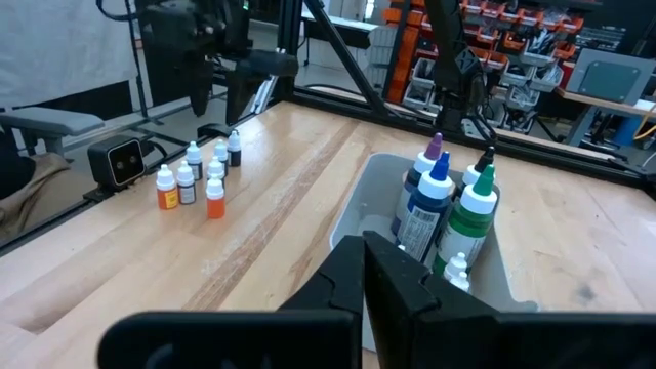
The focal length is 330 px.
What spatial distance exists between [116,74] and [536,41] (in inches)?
101.34

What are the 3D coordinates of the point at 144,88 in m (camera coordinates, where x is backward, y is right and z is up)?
(-2.416, -1.362, 0.714)

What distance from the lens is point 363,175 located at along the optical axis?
1.129ft

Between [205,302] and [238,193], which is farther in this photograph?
[238,193]

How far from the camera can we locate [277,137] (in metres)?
0.560

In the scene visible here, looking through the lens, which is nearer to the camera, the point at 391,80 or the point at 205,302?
the point at 205,302

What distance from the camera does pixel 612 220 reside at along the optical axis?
0.485m

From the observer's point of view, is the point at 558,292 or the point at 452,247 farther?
the point at 558,292

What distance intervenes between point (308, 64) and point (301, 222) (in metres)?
4.698

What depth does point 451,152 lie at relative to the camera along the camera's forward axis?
24.33 inches

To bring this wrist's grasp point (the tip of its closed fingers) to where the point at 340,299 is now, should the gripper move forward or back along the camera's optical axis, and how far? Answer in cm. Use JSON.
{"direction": "back", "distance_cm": 4.7}

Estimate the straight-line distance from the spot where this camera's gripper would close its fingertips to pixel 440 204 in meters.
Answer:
0.210

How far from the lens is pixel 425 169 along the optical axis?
0.324m

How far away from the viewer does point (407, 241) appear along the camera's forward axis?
0.327 meters

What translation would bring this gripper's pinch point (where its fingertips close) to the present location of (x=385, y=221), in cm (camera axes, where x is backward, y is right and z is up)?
(-28.2, 5.5, -2.4)

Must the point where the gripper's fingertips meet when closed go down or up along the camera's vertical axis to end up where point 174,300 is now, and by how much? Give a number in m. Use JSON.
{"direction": "down", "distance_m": 0.072}

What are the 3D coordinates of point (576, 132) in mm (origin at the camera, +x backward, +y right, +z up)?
(-2192, 1645, 356)

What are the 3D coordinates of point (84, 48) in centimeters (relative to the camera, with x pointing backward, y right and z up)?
(-189.2, -141.2, 79.1)

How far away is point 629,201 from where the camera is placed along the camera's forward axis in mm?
550

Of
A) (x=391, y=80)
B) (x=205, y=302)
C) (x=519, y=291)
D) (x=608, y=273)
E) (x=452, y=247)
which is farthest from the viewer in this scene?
(x=391, y=80)

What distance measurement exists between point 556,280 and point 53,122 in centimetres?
81.5

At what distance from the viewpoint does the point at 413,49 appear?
7.542 feet

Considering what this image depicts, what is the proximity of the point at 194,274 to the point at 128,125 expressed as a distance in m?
2.495

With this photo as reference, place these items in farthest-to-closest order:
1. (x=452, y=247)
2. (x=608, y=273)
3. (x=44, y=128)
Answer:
1. (x=44, y=128)
2. (x=608, y=273)
3. (x=452, y=247)

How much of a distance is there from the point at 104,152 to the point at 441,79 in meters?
0.553

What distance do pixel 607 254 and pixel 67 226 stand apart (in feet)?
1.979

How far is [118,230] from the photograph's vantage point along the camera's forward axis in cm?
31.8
